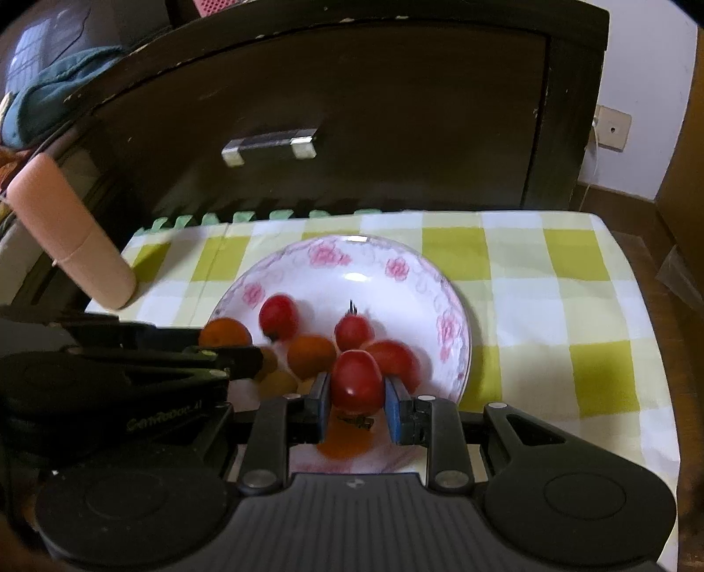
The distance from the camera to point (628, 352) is 0.181 m.
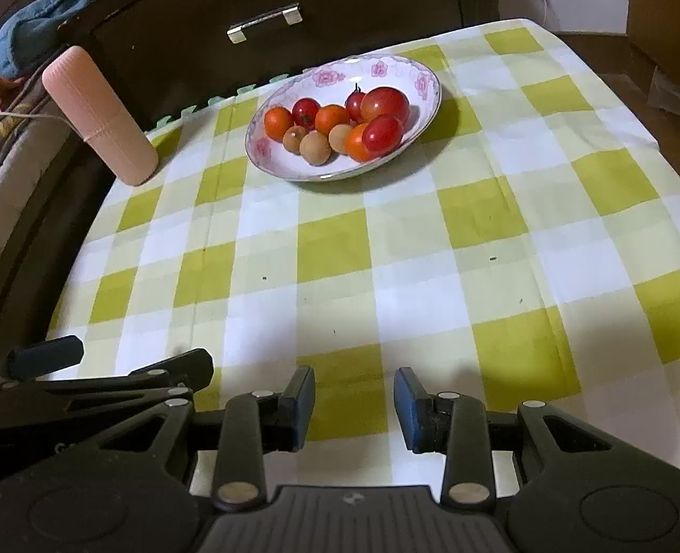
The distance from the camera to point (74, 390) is 0.120 m.
